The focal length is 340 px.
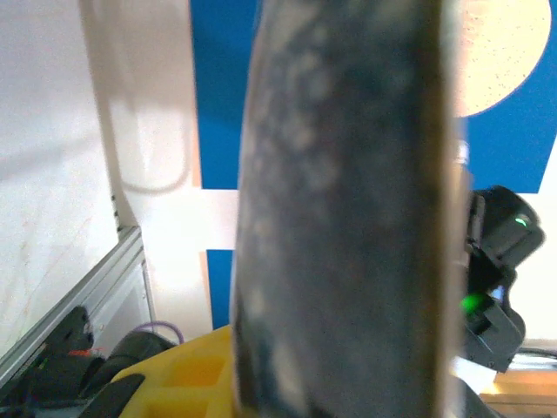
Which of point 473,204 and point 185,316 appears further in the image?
point 185,316

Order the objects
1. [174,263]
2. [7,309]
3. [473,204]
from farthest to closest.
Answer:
[174,263]
[7,309]
[473,204]

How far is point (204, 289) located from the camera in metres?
0.704

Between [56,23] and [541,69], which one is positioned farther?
[541,69]

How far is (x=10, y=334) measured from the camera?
1.116 ft

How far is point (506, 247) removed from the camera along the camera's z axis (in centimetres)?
31.6

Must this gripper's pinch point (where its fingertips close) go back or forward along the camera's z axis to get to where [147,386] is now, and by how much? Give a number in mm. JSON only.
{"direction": "back", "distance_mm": 34}

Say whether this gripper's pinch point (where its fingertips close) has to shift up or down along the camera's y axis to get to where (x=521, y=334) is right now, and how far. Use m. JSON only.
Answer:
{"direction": "down", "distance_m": 0.085}

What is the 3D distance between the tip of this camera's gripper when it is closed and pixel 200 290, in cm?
64.7

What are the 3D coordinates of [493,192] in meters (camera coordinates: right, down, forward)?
(0.209, -0.016, 0.330)

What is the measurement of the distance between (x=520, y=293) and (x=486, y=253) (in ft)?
1.727

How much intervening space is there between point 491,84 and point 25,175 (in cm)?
66.3

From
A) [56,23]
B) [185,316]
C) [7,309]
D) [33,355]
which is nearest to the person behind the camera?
[7,309]

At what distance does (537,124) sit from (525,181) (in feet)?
0.330

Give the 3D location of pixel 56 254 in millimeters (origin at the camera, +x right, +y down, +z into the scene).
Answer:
(-269, 56, 409)

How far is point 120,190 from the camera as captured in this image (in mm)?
622

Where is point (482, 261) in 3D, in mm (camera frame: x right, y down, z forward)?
(193, 50, 322)

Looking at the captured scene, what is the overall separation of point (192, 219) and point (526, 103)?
0.610m

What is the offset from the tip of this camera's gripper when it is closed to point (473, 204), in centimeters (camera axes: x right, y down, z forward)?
(15.7, -3.8, 18.4)

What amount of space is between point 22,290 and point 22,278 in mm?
13

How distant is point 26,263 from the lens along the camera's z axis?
14.20 inches

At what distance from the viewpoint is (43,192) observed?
0.384m

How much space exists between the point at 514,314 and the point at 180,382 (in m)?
0.360

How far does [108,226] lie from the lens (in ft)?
1.748

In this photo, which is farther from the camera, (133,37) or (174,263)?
(174,263)

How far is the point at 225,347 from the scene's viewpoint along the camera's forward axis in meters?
0.074

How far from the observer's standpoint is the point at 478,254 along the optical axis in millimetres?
321
